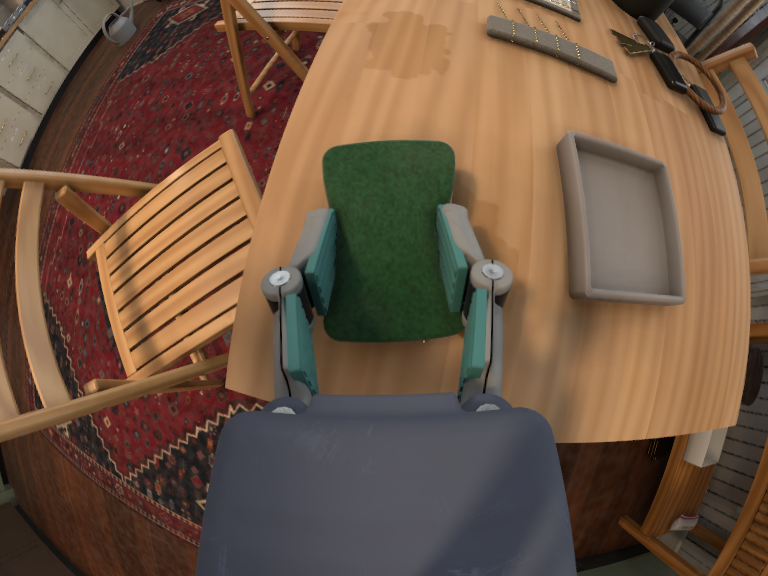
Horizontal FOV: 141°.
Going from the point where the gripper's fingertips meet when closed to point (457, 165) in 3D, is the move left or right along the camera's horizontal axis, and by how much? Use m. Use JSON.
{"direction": "right", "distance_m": 0.042}

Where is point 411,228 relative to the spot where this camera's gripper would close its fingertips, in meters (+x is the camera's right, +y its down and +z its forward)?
(0.011, -0.007, 0.001)

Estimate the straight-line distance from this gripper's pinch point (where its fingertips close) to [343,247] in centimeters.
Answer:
1.9

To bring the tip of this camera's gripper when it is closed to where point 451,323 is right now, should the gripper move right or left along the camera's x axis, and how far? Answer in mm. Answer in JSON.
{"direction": "right", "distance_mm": 27}

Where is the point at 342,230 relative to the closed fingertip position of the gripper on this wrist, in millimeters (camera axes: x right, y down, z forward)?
(-20, -7, 3)

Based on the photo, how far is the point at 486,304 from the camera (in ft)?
0.301

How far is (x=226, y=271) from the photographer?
0.468m

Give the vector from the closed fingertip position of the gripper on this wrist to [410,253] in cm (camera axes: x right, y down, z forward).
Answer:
(1.0, 0.4, 0.0)

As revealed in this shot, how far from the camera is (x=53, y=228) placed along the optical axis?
3.347 feet

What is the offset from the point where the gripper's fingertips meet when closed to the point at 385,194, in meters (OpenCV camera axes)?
(-0.001, -0.024, 0.003)

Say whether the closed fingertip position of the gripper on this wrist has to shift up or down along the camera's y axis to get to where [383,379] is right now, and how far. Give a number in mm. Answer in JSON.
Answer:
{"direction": "down", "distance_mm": 67}

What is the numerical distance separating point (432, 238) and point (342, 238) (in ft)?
0.132

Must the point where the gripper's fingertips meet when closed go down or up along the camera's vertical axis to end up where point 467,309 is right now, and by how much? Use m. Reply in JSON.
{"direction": "down", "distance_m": 0.027}

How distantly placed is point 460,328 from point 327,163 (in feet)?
0.323

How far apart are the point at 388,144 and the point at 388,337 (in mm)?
91

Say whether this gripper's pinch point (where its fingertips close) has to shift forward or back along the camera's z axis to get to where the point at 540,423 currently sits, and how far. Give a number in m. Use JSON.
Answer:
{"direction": "back", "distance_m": 0.084}

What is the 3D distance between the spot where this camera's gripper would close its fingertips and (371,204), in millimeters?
20

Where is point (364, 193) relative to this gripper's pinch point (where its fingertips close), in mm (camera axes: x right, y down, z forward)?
(-10, -24, 3)

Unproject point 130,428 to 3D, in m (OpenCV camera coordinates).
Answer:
(-1.040, 0.576, 0.887)

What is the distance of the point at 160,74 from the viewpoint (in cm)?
109.5
